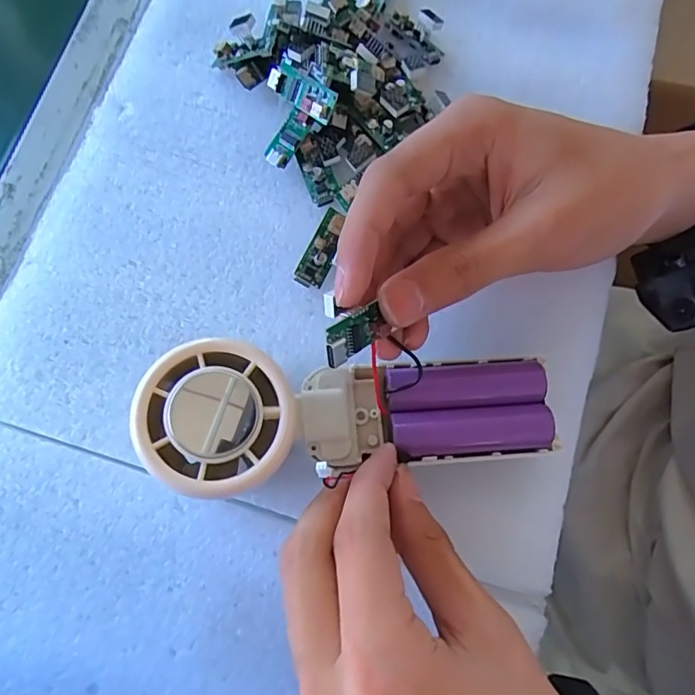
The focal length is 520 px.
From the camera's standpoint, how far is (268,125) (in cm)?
26.9

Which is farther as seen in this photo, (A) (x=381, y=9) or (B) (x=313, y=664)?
(A) (x=381, y=9)

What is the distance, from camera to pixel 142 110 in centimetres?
27.3

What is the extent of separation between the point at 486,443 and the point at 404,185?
10.6cm

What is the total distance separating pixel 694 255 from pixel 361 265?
175 millimetres

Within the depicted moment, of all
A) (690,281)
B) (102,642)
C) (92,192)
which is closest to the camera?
(102,642)

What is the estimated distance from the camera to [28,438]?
0.751ft

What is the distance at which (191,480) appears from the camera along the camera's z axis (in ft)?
0.558

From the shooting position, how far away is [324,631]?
14.7 cm

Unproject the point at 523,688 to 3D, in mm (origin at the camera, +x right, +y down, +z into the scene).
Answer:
(50, 97, 146)

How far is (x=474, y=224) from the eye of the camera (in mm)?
216

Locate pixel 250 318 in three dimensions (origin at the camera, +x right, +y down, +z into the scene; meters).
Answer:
(-0.046, -0.014, 0.242)

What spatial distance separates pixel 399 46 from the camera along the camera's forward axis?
274 mm

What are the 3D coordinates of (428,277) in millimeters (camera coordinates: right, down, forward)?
(28, -24, 177)

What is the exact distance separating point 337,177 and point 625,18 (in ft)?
0.630

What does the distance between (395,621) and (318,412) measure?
84 mm

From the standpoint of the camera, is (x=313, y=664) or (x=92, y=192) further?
(x=92, y=192)

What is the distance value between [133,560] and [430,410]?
0.460 feet

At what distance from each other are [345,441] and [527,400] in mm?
77

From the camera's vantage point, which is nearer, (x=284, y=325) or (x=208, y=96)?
(x=284, y=325)

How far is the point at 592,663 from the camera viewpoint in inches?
13.82

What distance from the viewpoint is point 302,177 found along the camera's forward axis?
0.255 metres

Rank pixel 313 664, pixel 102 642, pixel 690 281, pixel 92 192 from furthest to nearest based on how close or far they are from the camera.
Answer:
pixel 92 192 → pixel 690 281 → pixel 102 642 → pixel 313 664
